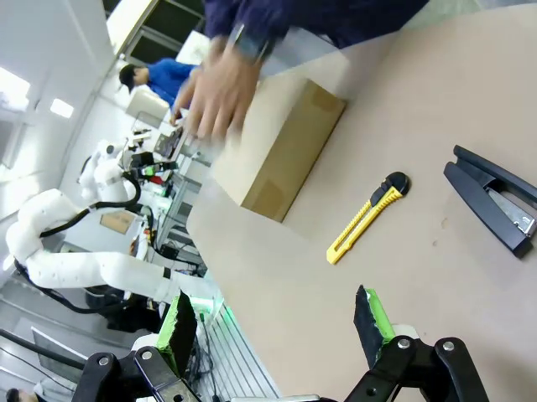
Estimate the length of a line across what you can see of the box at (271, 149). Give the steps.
Actual span ≈ 24.1 cm
Endpoints: (240, 205), (310, 80)
Apparent span = √((310 − 240)² + (205 − 80)²) = 143 px
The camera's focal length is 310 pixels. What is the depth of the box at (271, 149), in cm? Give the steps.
Depth = focal length × actual span / apparent span = 310 × 24.1 / 143 = 52.2 cm
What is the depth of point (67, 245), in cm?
502.8
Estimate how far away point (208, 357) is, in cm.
87.1
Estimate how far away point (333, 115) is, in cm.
50.8
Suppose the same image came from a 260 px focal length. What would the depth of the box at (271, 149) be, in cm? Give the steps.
Depth = focal length × actual span / apparent span = 260 × 24.1 / 143 = 43.8 cm
